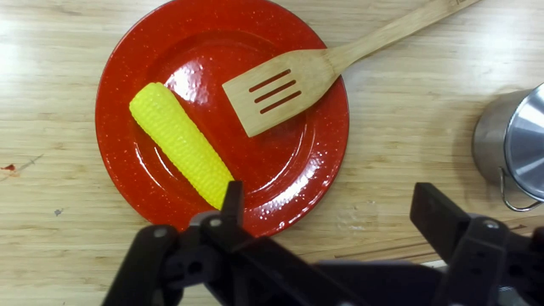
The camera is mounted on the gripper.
How much farther than the spot at pixel (317, 271) is the cob at (183, 145) from the camera in millimeters?
=> 211 millimetres.
In this image, is the table at (383, 169) over 250 millimetres away from the camera?
=> Yes.
Looking at this photo, what's the depth of the spot at pixel (50, 263) in millimeters?
=> 340 millimetres.
Find out if the spot at pixel (207, 96) is farther than 800 millimetres from the camera
=> No.
Checking: how far is the spot at pixel (365, 64) from my camera right now in millimeters?
=> 336 millimetres.
The spot at pixel (111, 143) is further than the spot at pixel (282, 267) by how much in millimeters?
=> 227 millimetres.
So how far is the cob at (183, 145) from the table at (383, 169) in millimeters?
=> 216 millimetres.
Tell me how far into the scene the spot at pixel (523, 187) sits, measured from the camera. Give it in millimeters.
=> 299 millimetres.
